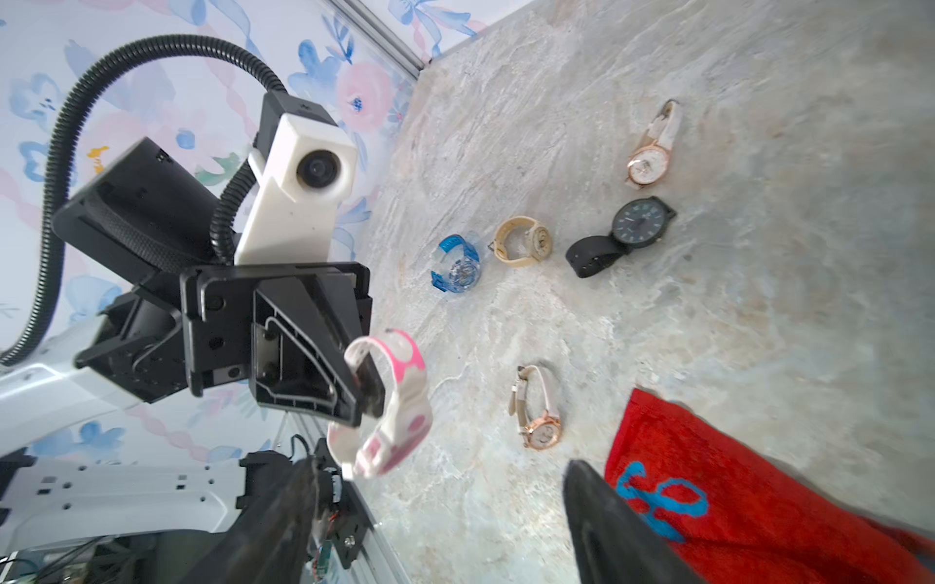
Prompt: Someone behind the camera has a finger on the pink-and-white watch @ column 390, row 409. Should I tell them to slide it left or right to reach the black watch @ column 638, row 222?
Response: right

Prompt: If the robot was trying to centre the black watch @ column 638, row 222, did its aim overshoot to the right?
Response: no

